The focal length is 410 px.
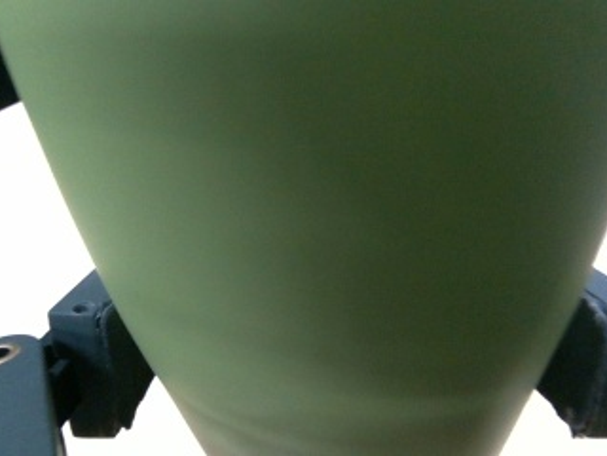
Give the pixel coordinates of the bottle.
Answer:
(342, 171)

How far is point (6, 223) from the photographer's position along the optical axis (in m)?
0.315

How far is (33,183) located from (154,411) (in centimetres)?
27.7

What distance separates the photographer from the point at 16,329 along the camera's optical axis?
0.749ft

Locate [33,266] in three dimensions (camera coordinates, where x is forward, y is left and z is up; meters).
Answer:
(0.271, 0.180, -0.026)

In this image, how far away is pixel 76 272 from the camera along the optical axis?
0.856 feet

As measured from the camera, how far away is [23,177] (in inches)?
14.61

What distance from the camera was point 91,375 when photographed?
0.231ft

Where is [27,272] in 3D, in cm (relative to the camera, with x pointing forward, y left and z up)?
(26.7, 18.2, -2.9)

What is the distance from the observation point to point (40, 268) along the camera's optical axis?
26.9 centimetres

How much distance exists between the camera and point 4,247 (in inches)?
11.46

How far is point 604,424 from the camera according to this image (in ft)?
0.233
